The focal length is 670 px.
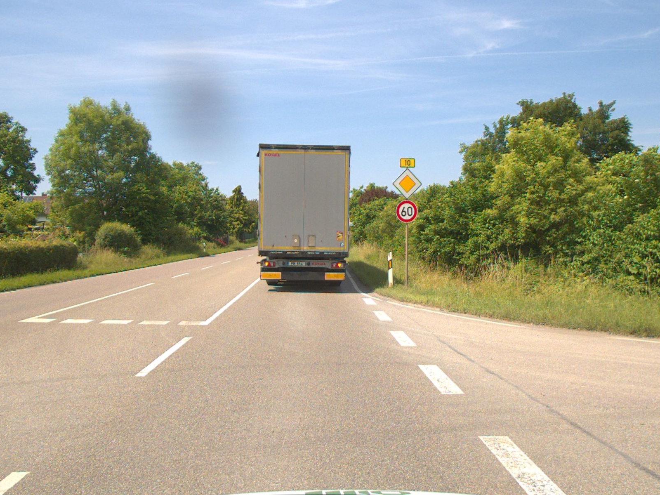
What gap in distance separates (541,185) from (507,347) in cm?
1360

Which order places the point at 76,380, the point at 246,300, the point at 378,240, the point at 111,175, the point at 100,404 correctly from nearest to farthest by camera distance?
the point at 100,404, the point at 76,380, the point at 246,300, the point at 111,175, the point at 378,240

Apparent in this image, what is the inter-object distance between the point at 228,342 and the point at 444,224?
656 inches

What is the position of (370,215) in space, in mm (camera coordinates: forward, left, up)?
(55849, -3386, 2597)

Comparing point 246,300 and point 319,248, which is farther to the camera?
point 319,248

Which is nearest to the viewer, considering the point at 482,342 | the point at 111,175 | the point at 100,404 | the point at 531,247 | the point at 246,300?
the point at 100,404

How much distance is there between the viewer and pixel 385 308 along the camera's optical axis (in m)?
14.6

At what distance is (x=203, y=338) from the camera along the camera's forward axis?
396 inches

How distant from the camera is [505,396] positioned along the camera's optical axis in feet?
22.1

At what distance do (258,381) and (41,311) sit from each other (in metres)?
7.97

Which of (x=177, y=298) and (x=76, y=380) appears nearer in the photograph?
(x=76, y=380)

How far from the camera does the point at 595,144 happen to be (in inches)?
2424

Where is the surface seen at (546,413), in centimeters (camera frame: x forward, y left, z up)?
(601, -194, -142)

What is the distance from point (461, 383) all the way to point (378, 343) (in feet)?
8.71

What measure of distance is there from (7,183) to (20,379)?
66.3 meters

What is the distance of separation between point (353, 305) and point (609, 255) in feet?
28.2

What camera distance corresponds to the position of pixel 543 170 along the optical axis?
21.1 meters

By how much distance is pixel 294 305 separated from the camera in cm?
1517

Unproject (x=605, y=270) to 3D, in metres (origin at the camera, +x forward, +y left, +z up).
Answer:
(18.76, -7.73, -0.63)

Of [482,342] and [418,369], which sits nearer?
[418,369]

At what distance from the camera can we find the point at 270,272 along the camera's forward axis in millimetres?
18177

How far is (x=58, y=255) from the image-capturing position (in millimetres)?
31495

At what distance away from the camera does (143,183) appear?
47780 millimetres
